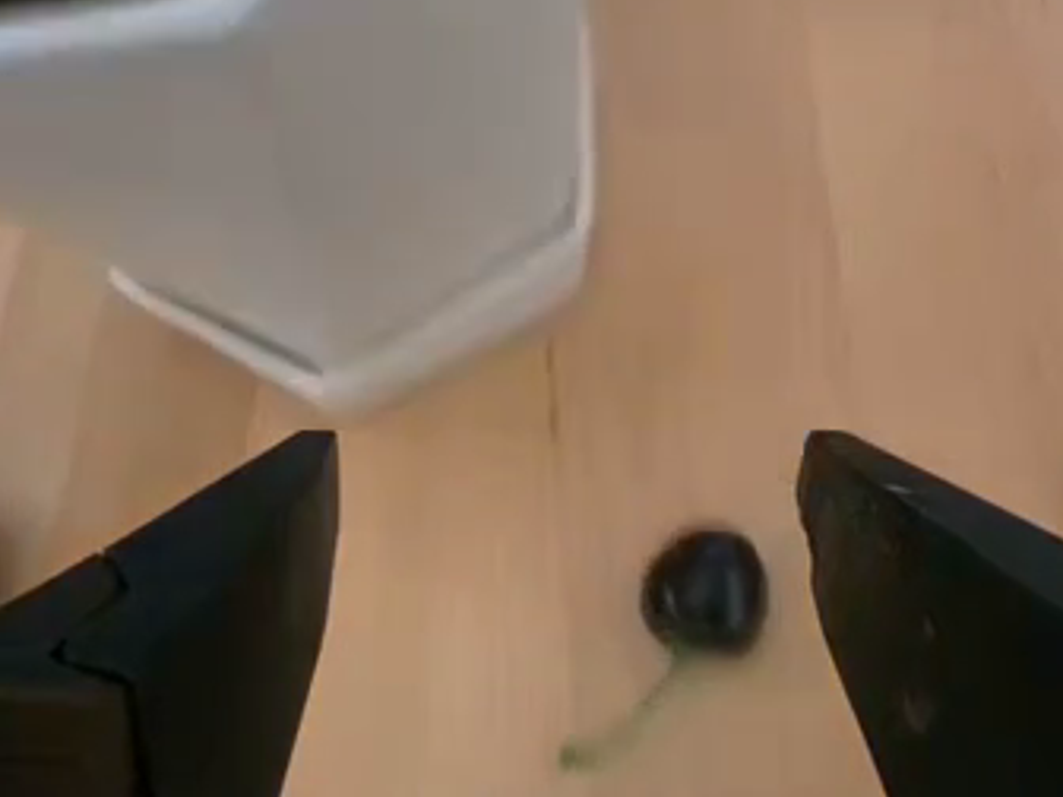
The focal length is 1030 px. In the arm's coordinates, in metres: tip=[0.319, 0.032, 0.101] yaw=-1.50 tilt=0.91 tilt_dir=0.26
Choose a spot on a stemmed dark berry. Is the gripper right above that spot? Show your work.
Stemmed dark berry: at (707, 589)
Spot straight below the gripper: (668, 678)
Offset right in the image ≈ 0.010 m
Offset up in the image ≈ 0.012 m
Image right, in the arm's axes = (cos(yaw), sin(yaw)) = (cos(-1.50), sin(-1.50)) = (0.071, -0.997)
Image up, in the arm's axes = (-sin(yaw), cos(yaw)) = (0.997, 0.071)
Move = offset right · image right + offset up · image up = 0.010 · (0.071, -0.997) + 0.012 · (0.997, 0.071) = (0.013, -0.009) m
New position = tip + move = (0.319, 0.032) + (0.013, -0.009) = (0.332, 0.023) m
Distance to move = √(0.013² + (-0.009)²) = 0.016 m
Lined up (within 0.02 m)? 0.016 < 0.02, so yes
